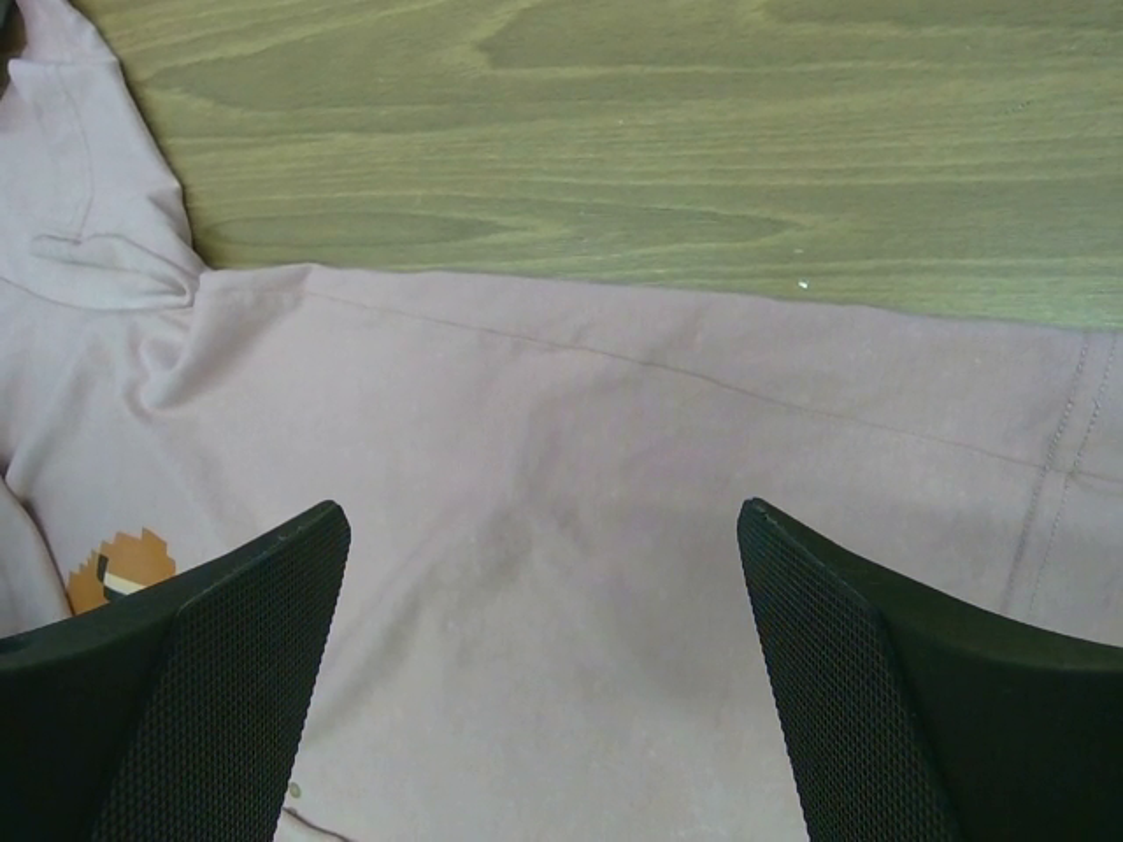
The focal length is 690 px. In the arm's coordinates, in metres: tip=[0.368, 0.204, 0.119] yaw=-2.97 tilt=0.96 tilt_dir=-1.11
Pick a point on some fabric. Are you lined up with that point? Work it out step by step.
Fabric: at (539, 451)
Spot straight below the gripper: (658, 487)
Offset right in the image ~ -0.045 m
Offset up in the image ~ 0.013 m
Image right, in the arm's axes = (cos(yaw), sin(yaw)) = (cos(-2.97), sin(-2.97)) = (-0.985, -0.171)
Image up, in the arm's axes = (-sin(yaw), cos(yaw)) = (0.171, -0.985)
Move = offset right * image right + offset up * image up = -0.045 * (-0.985, -0.171) + 0.013 * (0.171, -0.985) = (0.047, -0.005) m
Goal = tip + move = (0.368, 0.204) + (0.047, -0.005) = (0.415, 0.199) m
Length of the move = sqrt(0.047**2 + (-0.005)**2) = 0.047 m
Lined up (within 0.02 m)? 0.047 >= 0.02, so no
